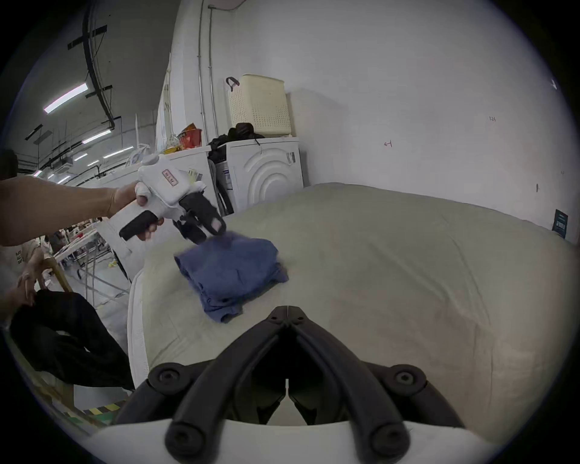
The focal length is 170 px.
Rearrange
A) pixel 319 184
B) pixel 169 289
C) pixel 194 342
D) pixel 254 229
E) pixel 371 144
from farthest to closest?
1. pixel 319 184
2. pixel 371 144
3. pixel 254 229
4. pixel 169 289
5. pixel 194 342

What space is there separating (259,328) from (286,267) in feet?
0.804

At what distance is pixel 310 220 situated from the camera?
1.723 feet

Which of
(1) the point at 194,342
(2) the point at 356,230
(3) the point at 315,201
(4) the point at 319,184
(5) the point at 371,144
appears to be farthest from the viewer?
(4) the point at 319,184

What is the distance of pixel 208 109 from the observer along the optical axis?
130.9cm

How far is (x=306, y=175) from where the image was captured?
131.3cm

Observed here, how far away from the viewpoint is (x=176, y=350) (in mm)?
167

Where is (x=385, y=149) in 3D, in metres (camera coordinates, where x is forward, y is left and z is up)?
(0.813, -0.548, 0.478)

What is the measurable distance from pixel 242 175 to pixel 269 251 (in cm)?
70.0

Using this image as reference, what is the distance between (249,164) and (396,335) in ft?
3.061

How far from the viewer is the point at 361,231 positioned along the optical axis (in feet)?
1.351

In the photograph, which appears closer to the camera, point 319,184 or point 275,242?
point 275,242

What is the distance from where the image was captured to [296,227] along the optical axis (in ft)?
1.623

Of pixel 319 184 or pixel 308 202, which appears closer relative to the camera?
pixel 308 202

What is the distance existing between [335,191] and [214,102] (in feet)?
5.171

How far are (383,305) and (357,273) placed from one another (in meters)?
0.079

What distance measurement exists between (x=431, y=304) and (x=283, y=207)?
61.6 cm

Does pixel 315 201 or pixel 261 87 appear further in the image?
pixel 261 87

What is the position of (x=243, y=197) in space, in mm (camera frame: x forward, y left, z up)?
(886, 247, 189)

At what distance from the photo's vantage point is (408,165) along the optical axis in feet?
2.466

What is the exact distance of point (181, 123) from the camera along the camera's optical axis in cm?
131.7

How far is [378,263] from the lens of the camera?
28.7 centimetres

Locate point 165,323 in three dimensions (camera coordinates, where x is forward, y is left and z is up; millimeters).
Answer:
(212, 209, -152)
